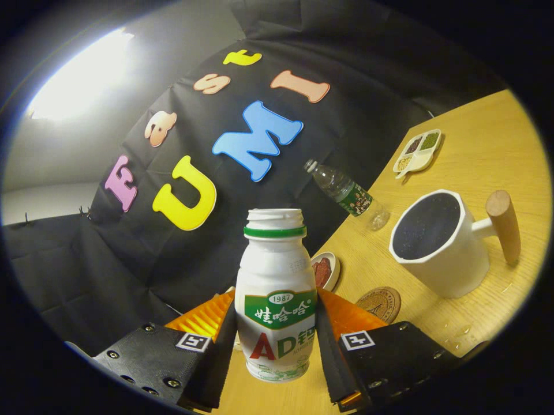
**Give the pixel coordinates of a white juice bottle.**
(x=276, y=288)

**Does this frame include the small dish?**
yes

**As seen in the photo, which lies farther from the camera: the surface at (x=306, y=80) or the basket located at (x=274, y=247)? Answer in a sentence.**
The camera can't see the basket from here.

